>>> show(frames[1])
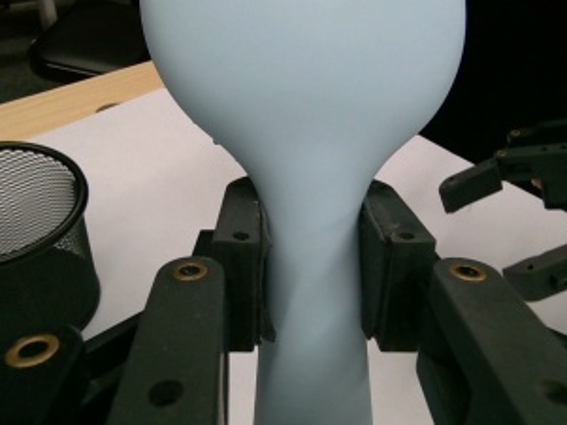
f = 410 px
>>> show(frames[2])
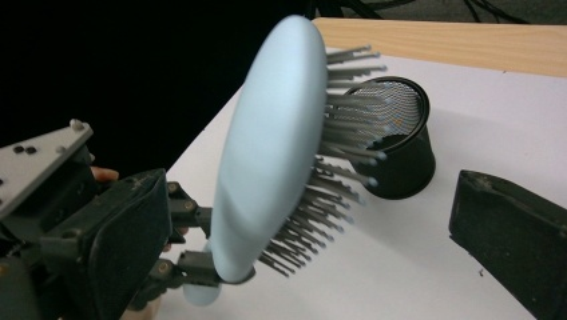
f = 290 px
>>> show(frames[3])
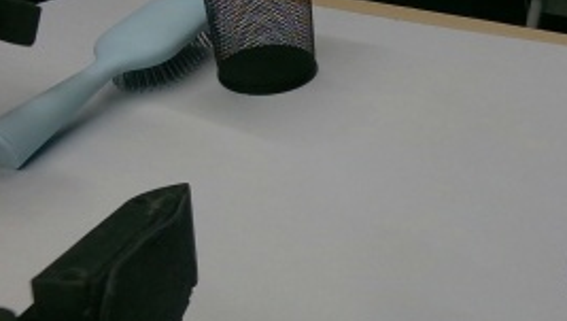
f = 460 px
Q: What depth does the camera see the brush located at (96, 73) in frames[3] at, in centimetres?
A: 35.8 centimetres
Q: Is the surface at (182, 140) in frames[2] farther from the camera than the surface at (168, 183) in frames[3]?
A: Yep
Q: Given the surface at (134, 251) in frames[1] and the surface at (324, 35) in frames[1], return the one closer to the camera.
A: The surface at (324, 35) in frames[1]
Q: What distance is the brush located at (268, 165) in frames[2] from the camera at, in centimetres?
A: 9.4 centimetres
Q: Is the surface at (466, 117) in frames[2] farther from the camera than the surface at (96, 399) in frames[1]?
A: Yep
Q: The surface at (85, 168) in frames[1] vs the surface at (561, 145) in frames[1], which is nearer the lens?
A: The surface at (561, 145) in frames[1]
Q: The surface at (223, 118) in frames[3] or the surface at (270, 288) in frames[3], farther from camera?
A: The surface at (223, 118) in frames[3]
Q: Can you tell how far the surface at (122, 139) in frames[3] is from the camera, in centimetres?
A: 33.2 centimetres
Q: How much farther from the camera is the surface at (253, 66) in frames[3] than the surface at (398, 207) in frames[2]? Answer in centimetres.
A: 4.8 centimetres
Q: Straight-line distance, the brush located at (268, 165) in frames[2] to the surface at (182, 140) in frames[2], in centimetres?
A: 127.9 centimetres
